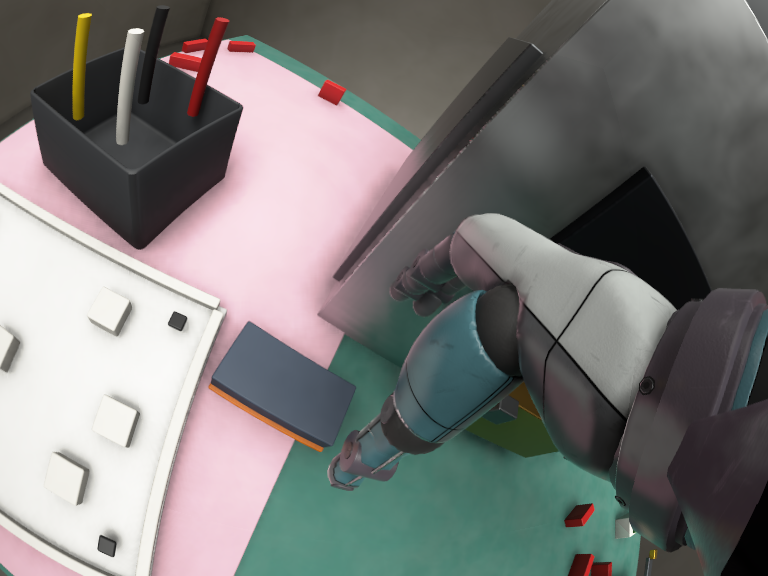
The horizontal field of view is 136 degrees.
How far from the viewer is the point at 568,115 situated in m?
0.149

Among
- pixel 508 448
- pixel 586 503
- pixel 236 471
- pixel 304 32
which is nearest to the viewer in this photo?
pixel 236 471

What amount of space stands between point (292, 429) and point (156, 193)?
0.266m

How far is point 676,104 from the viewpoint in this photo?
0.368 ft

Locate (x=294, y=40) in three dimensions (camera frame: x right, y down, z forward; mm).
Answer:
(-614, -1698, 1716)

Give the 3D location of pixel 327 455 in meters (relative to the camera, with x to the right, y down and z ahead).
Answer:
(-0.058, 0.172, 0.300)

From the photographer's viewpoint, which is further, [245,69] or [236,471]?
[245,69]

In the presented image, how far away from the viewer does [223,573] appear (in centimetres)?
18.3

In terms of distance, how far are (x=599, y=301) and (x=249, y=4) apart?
2.692 meters

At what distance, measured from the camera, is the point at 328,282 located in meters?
0.403

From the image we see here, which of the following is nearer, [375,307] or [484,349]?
[484,349]

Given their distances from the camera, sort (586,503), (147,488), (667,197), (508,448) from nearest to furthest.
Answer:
(667,197) → (147,488) → (508,448) → (586,503)

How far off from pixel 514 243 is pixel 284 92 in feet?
2.145

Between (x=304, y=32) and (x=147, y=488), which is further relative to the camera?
(x=304, y=32)

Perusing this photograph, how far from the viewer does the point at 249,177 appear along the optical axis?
416 millimetres

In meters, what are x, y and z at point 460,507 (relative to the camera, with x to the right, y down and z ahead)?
(0.097, 0.279, 0.339)

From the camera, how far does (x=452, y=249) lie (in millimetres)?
146

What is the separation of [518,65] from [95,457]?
437 mm

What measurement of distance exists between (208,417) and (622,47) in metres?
0.413

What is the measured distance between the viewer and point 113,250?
252 millimetres

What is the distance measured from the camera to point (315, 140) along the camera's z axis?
0.533 meters

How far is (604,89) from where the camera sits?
129 millimetres

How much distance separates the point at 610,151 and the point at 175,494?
419mm
